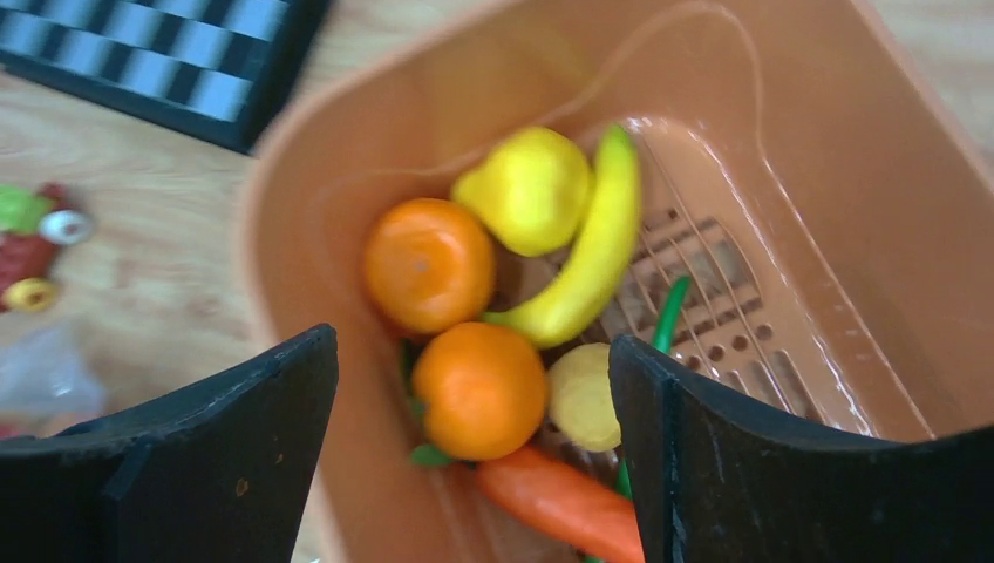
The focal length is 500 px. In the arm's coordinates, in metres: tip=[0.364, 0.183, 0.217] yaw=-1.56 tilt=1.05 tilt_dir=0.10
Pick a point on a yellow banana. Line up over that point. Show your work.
Yellow banana: at (560, 311)
Spot straight below the gripper: (521, 350)
Offset right in the image ≈ 0.021 m
Offset up in the image ≈ 0.023 m
Image right, in the arm's axes = (cos(yaw), sin(yaw)) = (cos(-1.56), sin(-1.56)) = (0.011, -1.000)
Image up, in the arm's axes = (-sin(yaw), cos(yaw)) = (1.000, 0.011)
Move = offset right * image right + offset up * image up = 0.021 * (0.011, -1.000) + 0.023 * (1.000, 0.011) = (0.023, -0.021) m
New position = tip + move = (0.364, 0.183) + (0.023, -0.021) = (0.387, 0.162) m
Distance to move = sqrt(0.023^2 + (-0.021)^2) = 0.031 m
Lined up already (within 0.02 m)? 0.031 >= 0.02, so no
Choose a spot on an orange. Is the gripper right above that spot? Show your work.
Orange: at (481, 386)
Spot straight below the gripper: (521, 350)
Offset right in the image ≈ -0.019 m
Offset up in the image ≈ -0.018 m
Image right, in the arm's axes = (cos(yaw), sin(yaw)) = (cos(-1.56), sin(-1.56)) = (0.011, -1.000)
Image up, in the arm's axes = (-sin(yaw), cos(yaw)) = (1.000, 0.011)
Move = offset right * image right + offset up * image up = -0.019 * (0.011, -1.000) + (-0.018) * (1.000, 0.011) = (-0.018, 0.019) m
New position = tip + move = (0.364, 0.183) + (-0.018, 0.019) = (0.346, 0.202) m
Distance to move = sqrt((-0.018)^2 + 0.019^2) = 0.026 m
Lined up (within 0.02 m)? 0.026 >= 0.02, so no
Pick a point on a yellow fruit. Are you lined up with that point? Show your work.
Yellow fruit: at (526, 190)
Spot straight below the gripper: (521, 350)
Offset right in the image ≈ 0.005 m
Offset up in the image ≈ 0.089 m
Image right, in the arm's axes = (cos(yaw), sin(yaw)) = (cos(-1.56), sin(-1.56)) = (0.011, -1.000)
Image up, in the arm's axes = (-sin(yaw), cos(yaw)) = (1.000, 0.011)
Move = offset right * image right + offset up * image up = 0.005 * (0.011, -1.000) + 0.089 * (1.000, 0.011) = (0.089, -0.004) m
New position = tip + move = (0.364, 0.183) + (0.089, -0.004) = (0.453, 0.179) m
Distance to move = sqrt(0.089^2 + (-0.004)^2) = 0.089 m
Lined up (within 0.02 m)? 0.089 >= 0.02, so no
